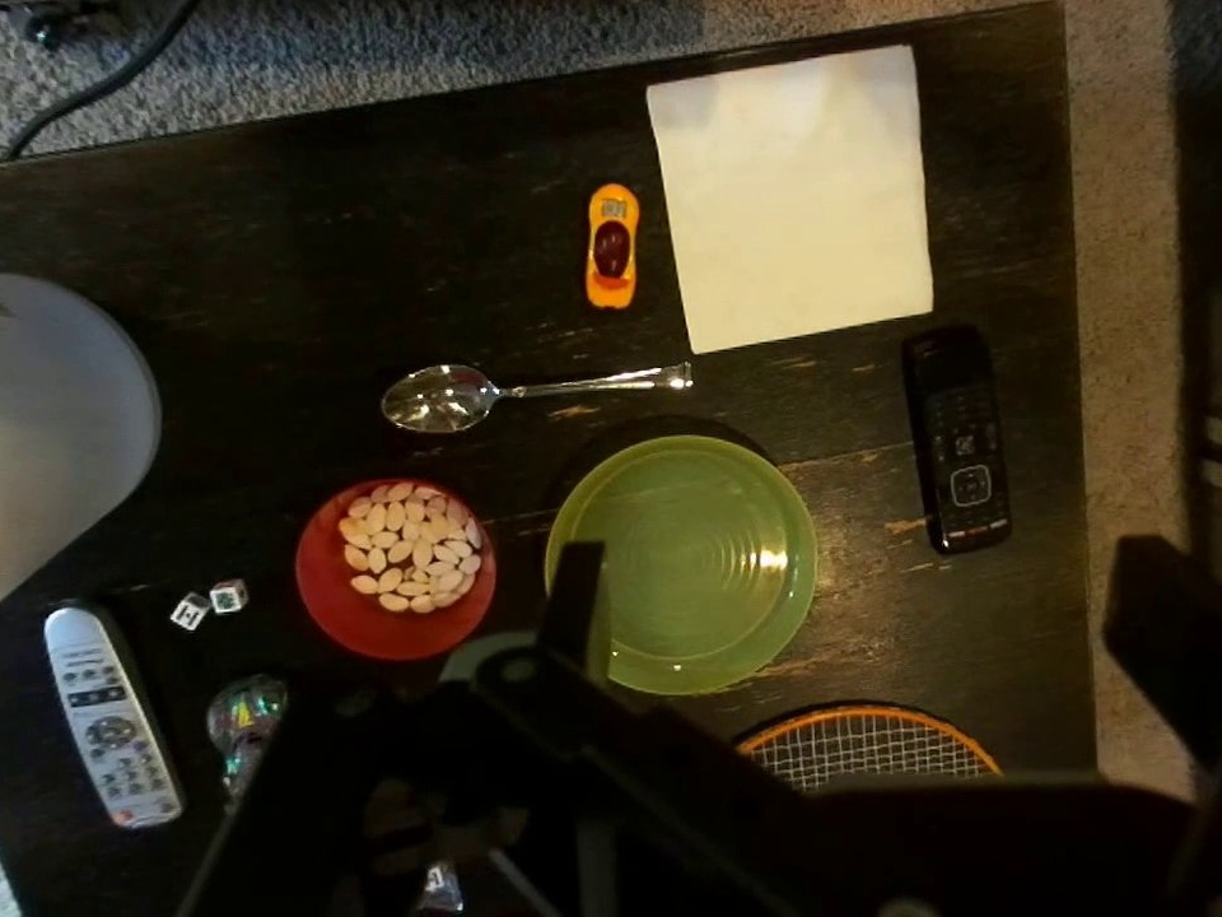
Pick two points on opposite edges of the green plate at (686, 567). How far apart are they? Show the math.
Actual size ≈ 18.7 cm
Edge pixels: (612, 456), (763, 667)
Apparent size = √((763 − 612)² + (667 − 456)²) = 259 px
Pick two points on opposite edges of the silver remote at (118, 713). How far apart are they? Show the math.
Actual size ≈ 5.4 cm
Edge pixels: (71, 731), (145, 703)
Apparent size = √((145 − 71)² + (731 − 703)²) = 79 px
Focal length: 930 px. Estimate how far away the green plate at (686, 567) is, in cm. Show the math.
Distance from the camera = focal length × actual size ÷ apparent size = 930 × 18.7 ÷ 259 = 67.1 cm
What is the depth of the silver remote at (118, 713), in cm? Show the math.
Distance from the camera = focal length × actual size ÷ apparent size = 930 × 5.4 ÷ 79 = 63.6 cm
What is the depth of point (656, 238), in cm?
58.7
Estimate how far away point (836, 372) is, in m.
0.62
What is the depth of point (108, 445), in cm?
52.5
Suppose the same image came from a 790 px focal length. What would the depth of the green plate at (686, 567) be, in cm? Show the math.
Distance from the camera = focal length × actual size ÷ apparent size = 790 × 18.7 ÷ 259 = 57.0 cm
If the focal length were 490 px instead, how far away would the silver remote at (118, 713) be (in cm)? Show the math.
Distance from the camera = focal length × actual size ÷ apparent size = 490 × 5.4 ÷ 79 = 33.5 cm
